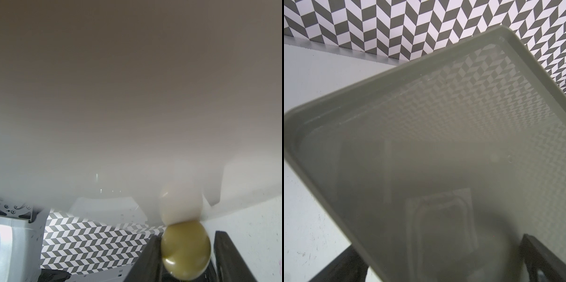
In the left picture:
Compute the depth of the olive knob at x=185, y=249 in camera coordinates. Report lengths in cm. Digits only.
7.0
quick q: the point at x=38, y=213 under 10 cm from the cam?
No.
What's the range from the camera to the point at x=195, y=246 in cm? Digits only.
7.0
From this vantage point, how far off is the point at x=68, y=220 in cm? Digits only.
67.7
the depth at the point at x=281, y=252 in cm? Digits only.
11.9
